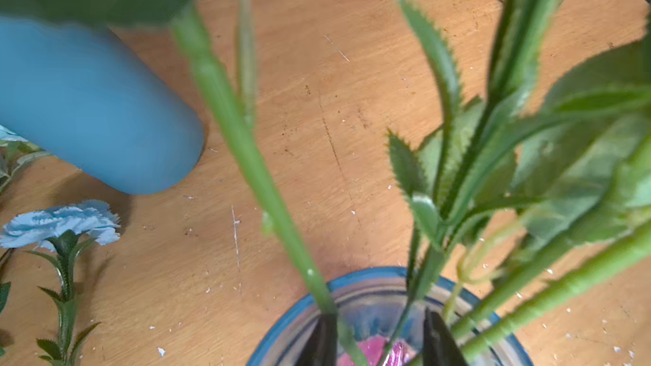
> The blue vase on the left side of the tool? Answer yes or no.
Yes
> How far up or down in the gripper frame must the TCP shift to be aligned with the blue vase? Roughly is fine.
35 millimetres up
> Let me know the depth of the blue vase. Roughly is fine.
Approx. 187 millimetres
